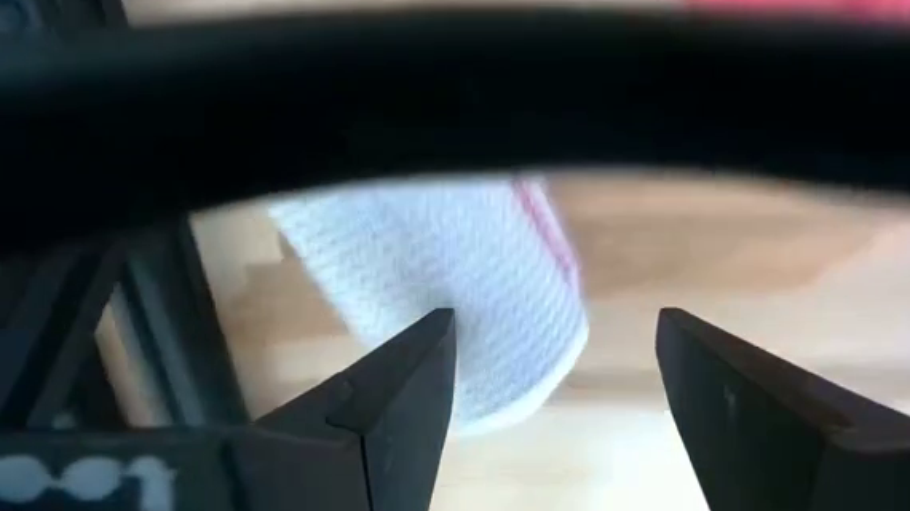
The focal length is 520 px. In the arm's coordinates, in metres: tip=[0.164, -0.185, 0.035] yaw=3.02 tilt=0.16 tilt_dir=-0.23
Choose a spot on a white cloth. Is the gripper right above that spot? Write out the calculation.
White cloth: pixel (439, 310)
Going straight down, the gripper lands at: (569, 289)
Gap right in the image ≈ -0.024 m
Gap up in the image ≈ 0.007 m (measured in the arm's xy plane; from this camera angle, the point appears below the landing spot)
Image right, in the arm's axes = (cos(yaw), sin(yaw)) = (cos(3.02), sin(3.02)) = (-0.993, 0.121)
Image up, in the arm's axes = (-sin(yaw), cos(yaw)) = (-0.121, -0.993)
Move = gap right * image right + gap up * image up = -0.024 * (-0.993, 0.121) + 0.007 * (-0.121, -0.993) = (0.023, -0.010) m
Goal = tip + move = (0.164, -0.185) + (0.023, -0.010) = (0.187, -0.195) m
Length of the move = sqrt(0.023^2 + (-0.010)^2) = 0.025 m
Lined up (within 0.02 m)? 0.025 >= 0.02, so no
